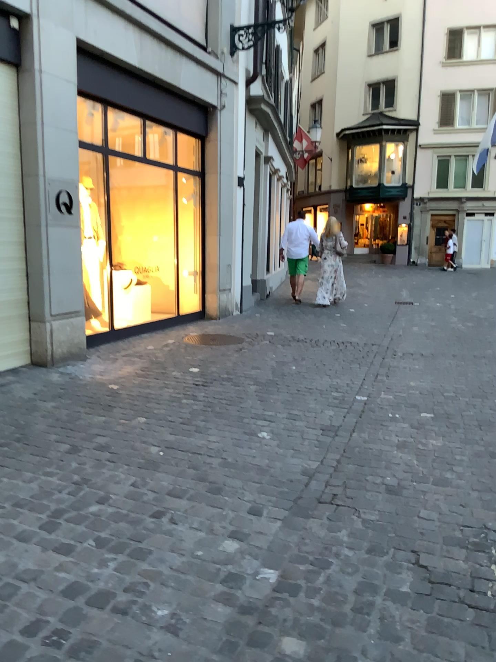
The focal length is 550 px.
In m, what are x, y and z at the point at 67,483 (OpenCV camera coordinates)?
(-0.95, 0.85, 2.91)

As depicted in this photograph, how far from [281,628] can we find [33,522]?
4.14 ft

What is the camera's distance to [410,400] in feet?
14.6

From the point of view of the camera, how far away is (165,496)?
2.81 meters

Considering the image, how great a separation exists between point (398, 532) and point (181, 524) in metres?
0.99

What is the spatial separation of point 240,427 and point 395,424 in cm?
111

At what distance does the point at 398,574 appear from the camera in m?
2.18

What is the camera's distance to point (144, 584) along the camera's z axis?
2113 millimetres

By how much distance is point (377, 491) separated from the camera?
289cm

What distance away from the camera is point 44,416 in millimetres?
3904

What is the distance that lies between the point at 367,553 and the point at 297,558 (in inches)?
11.7

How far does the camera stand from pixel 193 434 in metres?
3.70

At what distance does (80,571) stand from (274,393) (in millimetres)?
2684

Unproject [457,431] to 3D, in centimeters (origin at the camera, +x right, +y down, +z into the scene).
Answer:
(144, 74, 375)

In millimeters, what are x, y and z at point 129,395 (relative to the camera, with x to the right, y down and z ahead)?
(-955, 583, 4449)

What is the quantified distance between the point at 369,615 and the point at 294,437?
1.78m

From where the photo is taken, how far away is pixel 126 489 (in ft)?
9.45

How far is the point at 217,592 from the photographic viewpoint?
2.09m
